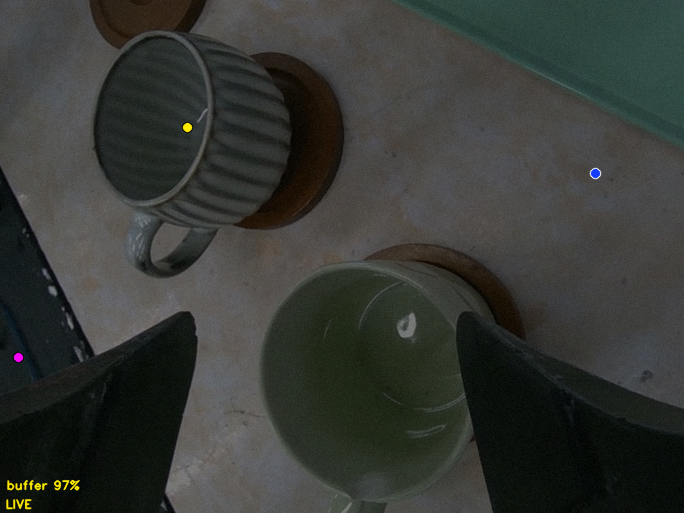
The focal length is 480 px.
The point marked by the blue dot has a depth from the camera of 8.9 in.
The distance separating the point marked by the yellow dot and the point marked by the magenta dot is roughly 10.6 in.
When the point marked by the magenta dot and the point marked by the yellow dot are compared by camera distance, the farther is the point marked by the magenta dot.
